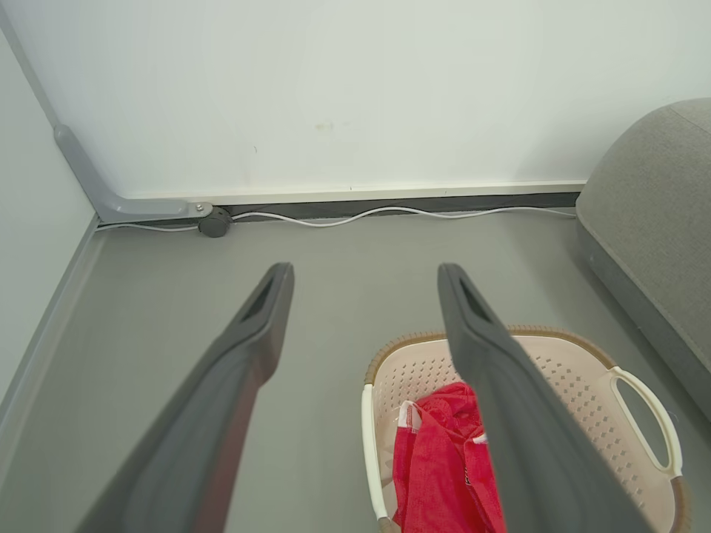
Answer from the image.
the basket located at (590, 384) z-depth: 38.6 centimetres.
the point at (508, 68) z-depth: 53.9 centimetres.
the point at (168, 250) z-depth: 61.2 centimetres.
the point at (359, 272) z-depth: 60.5 centimetres.
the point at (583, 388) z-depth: 39.2 centimetres.
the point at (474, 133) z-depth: 61.6 centimetres.
